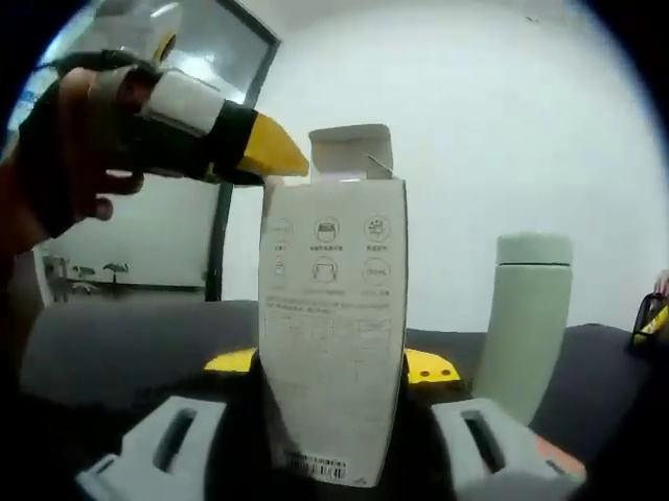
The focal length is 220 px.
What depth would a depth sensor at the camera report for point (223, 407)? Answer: about 2.1 inches
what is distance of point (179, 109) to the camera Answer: about 2.2 inches
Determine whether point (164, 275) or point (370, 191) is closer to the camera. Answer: point (370, 191)
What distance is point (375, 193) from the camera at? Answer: about 3.4 inches
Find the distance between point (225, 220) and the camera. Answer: about 34.1 inches
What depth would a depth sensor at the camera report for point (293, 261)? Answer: about 3.6 inches
